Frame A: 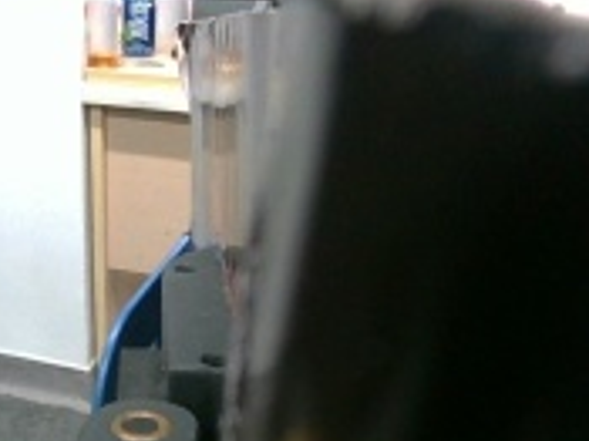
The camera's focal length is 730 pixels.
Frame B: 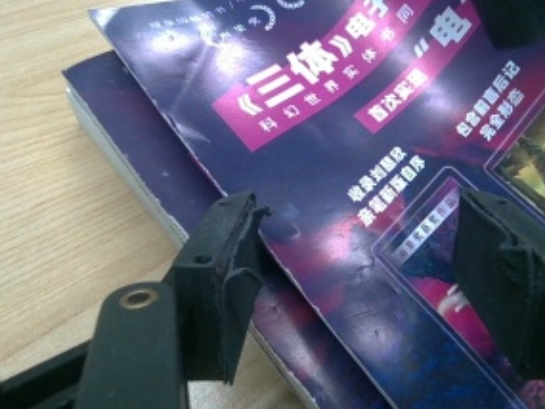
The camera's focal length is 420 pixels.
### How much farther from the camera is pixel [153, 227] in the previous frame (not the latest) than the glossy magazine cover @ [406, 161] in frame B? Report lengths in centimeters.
133 cm.

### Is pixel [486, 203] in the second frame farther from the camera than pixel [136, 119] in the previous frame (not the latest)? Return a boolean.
False

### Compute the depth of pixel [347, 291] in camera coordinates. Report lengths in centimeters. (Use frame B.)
11 cm.

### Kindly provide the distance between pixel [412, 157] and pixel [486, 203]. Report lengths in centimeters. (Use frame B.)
5 cm.

